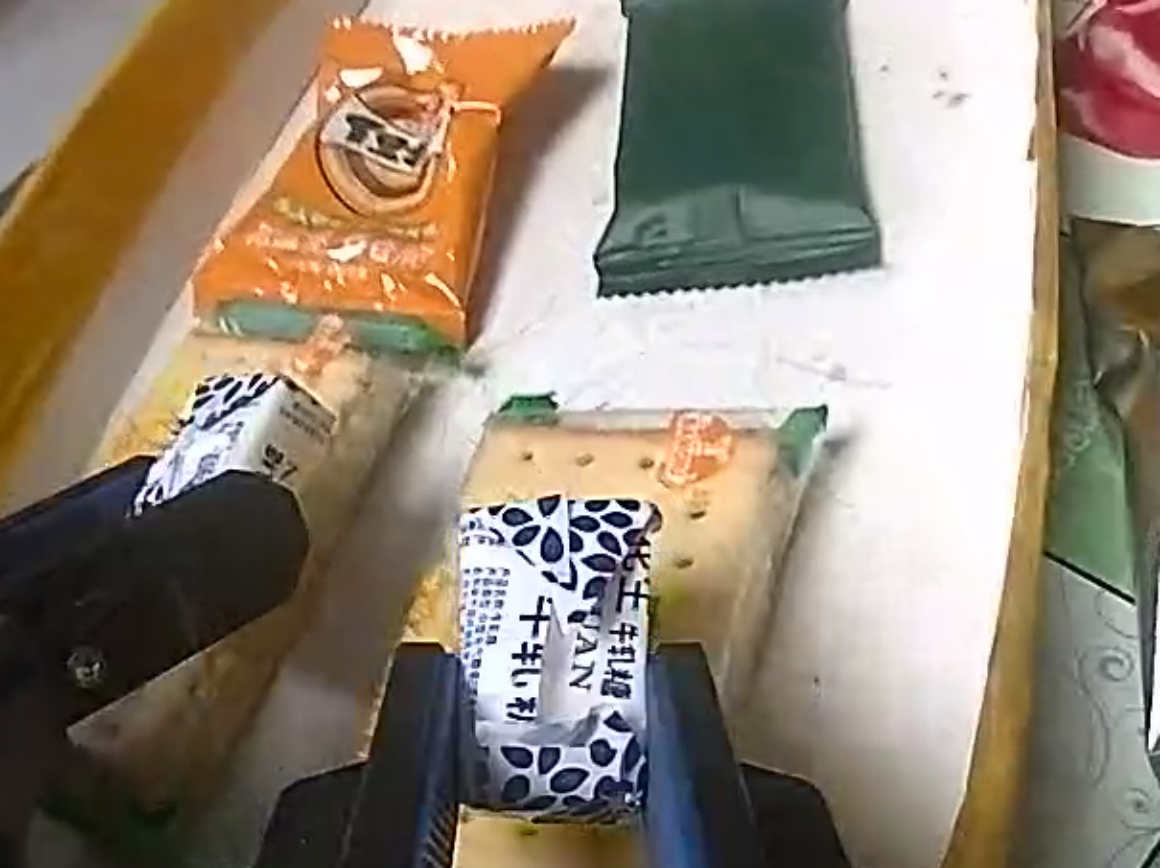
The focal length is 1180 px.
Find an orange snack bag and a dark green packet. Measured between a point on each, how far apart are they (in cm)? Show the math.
Orange snack bag: pixel (365, 221), depth ≈ 23.5 cm
Dark green packet: pixel (737, 142), depth ≈ 22.4 cm
Offset across the image ≈ 7.5 cm
Depth offset = 23.5 - 22.4 = 1.1 cm
Distance = √(offset across the image² + depth offset²) = √(7.5² + 1.1²) = 7.6 cm
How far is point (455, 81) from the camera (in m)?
0.250
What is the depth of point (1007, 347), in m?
0.180
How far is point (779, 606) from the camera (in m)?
0.165
